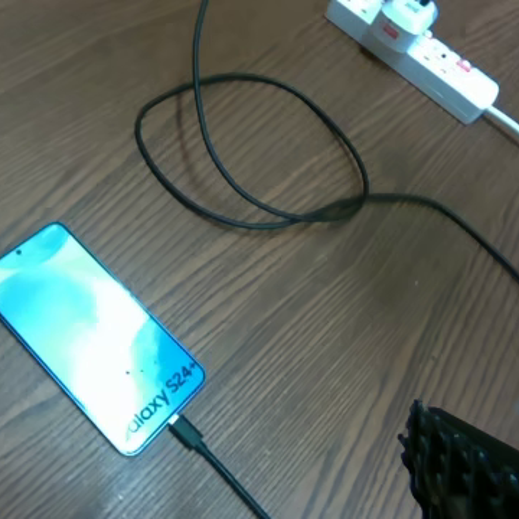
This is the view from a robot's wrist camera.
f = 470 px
- The gripper needs to line up with the phone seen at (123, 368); what side-to-side move does that take? I need it in m.
- left: 0.043 meters
- Forward gap along the gripper's axis between gripper tips and the phone? I need it in m.
- roughly 0.173 meters
